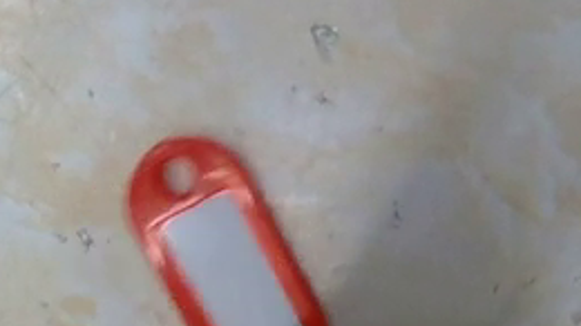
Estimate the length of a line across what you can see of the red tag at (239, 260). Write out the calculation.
True size ≈ 2.3 cm
Endpoints: (172, 297), (282, 237)
Size in the image = sqrt((282 - 172)^2 + (297 - 237)^2) = 125 px
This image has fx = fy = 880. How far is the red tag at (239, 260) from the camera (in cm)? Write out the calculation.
Distance from the camera = focal length * true size / size in the image = 880 * 2.3 / 125 = 16.2 cm
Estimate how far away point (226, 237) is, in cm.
15.2
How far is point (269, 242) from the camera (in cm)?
15.1
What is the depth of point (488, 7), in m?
0.139
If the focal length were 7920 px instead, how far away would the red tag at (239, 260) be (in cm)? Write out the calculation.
Distance from the camera = focal length * true size / size in the image = 7920 * 2.3 / 125 = 145.7 cm
